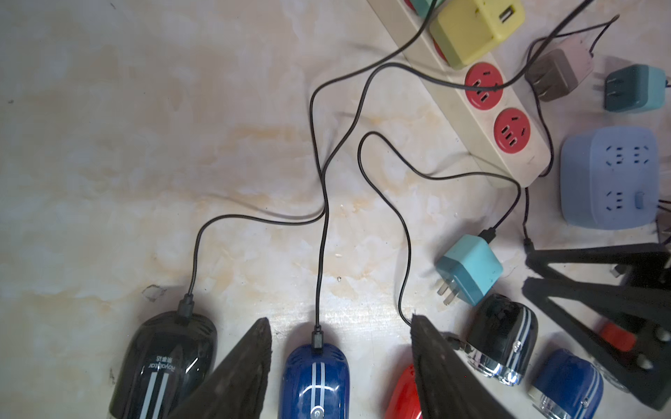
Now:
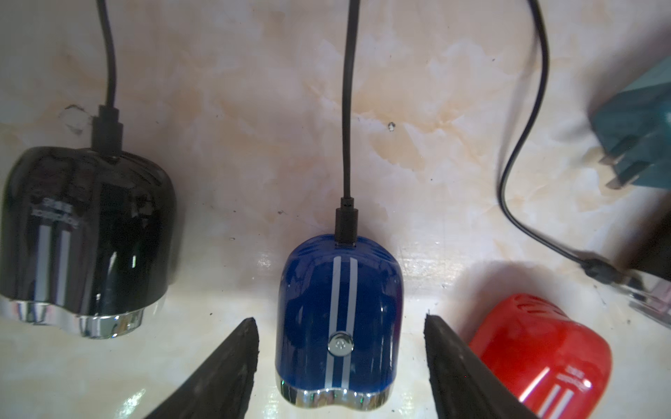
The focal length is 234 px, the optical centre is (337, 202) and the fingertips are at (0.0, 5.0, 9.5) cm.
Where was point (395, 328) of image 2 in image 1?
[346, 398]
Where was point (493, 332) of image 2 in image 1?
[400, 392]
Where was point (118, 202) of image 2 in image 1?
[194, 350]
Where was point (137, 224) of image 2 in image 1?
[201, 359]
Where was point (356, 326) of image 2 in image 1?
[325, 401]
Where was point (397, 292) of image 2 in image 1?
[346, 377]
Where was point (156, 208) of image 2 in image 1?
[210, 345]
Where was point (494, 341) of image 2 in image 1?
[400, 398]
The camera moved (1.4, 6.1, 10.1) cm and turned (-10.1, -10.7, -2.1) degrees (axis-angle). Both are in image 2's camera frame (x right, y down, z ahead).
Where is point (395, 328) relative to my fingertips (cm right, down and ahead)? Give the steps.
Same point in image 1: (346, 398)
Lens distortion: small, but non-square pixels can throw off triangulation
Estimated depth ≈ 9.9 cm
Right of the camera ≈ 2.4 cm
Down from the camera ≈ 5.0 cm
Offset = (right, down, depth) - fingertips = (2.4, 5.0, 9.9) - (0.0, 5.0, 9.5) = (2.4, 0.0, 0.4) cm
Between the fingers? maybe
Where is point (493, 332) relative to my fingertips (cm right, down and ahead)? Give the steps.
Same point in image 1: (400, 392)
Lens distortion: small
Without the rotation = (400, 392) rotated by (10.1, 10.7, 2.1) degrees = (433, 343)
Parallax in x = 433 - 493 = -60 px
Pixels from centre = 433 - 337 = 96 px
Depth = (focal length * move right - pixels from centre * move ahead) / parallax = (234 * 1.4 - 96 * 10.1) / (-60) = (327.6 - 969.6) / (-60) = -642 / (-60) = 10.7 cm
Right of the camera ≈ 7.2 cm
Down from the camera ≈ 5.6 cm
Offset = (right, down, depth) - fingertips = (7.2, 5.6, 10.7) - (0.0, 5.0, 9.5) = (7.2, 0.6, 1.2) cm
Between the fingers? no
